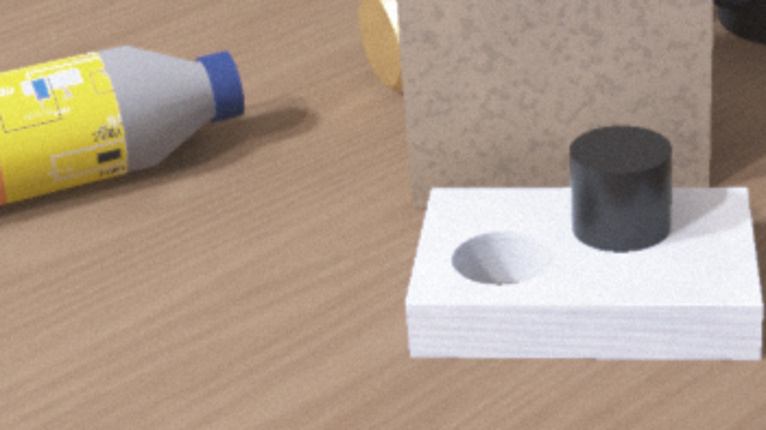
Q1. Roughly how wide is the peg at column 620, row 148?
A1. ~3.7 cm

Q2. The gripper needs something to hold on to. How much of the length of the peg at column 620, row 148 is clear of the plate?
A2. ~3.3 cm

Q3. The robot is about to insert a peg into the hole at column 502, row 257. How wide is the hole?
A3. ~3.7 cm

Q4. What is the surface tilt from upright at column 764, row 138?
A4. ~90°

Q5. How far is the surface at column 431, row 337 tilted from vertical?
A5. ~0°

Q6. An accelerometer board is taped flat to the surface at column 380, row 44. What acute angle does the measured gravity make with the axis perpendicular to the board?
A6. ~90°

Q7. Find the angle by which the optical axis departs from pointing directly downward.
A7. ~60°

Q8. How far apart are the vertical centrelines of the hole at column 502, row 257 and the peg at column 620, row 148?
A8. ~4.7 cm

